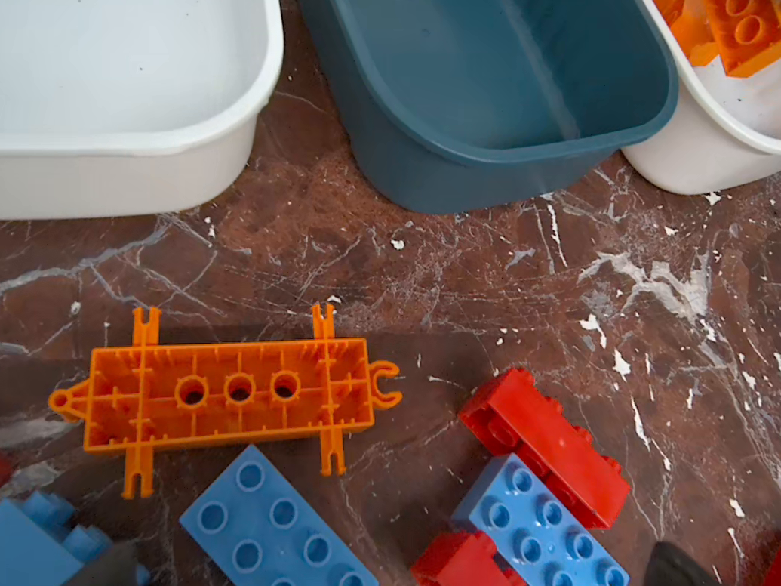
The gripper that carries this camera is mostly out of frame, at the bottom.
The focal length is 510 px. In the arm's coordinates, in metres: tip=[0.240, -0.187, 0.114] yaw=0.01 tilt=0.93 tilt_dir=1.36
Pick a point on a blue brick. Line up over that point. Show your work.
Blue brick: at (279, 558)
Where the gripper would land: (310, 562)
Offset right in the image ≈ -0.011 m
Offset up in the image ≈ 0.001 m
Image right, in the arm's axes = (cos(yaw), sin(yaw)) = (cos(0.01), sin(0.01)) = (1.000, 0.010)
Image up, in the arm's axes = (-sin(yaw), cos(yaw)) = (-0.010, 1.000)
Move = offset right × image right + offset up × image up = -0.011 × (1.000, 0.010) + 0.001 × (-0.010, 1.000) = (-0.011, 0.001) m
New position = tip + move = (0.240, -0.187) + (-0.011, 0.001) = (0.229, -0.186) m
Distance to move = √((-0.011)² + 0.001²) = 0.011 m
Lined up before the move (within 0.02 m)? 0.011 < 0.02, so yes
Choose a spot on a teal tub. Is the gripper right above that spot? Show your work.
Teal tub: at (466, 181)
Where the gripper would land: (310, 562)
Offset right in the image ≈ 0.053 m
Offset up in the image ≈ 0.134 m
Image right, in the arm's axes = (cos(yaw), sin(yaw)) = (cos(0.01), sin(0.01)) = (1.000, 0.010)
Image up, in the arm's axes = (-sin(yaw), cos(yaw)) = (-0.010, 1.000)
Move = offset right × image right + offset up × image up = 0.053 × (1.000, 0.010) + 0.134 × (-0.010, 1.000) = (0.052, 0.135) m
New position = tip + move = (0.240, -0.187) + (0.052, 0.135) = (0.292, -0.052) m
Distance to move = √(0.052² + 0.135²) = 0.145 m
Lined up (within 0.02 m)? 0.145 ≥ 0.02, so no
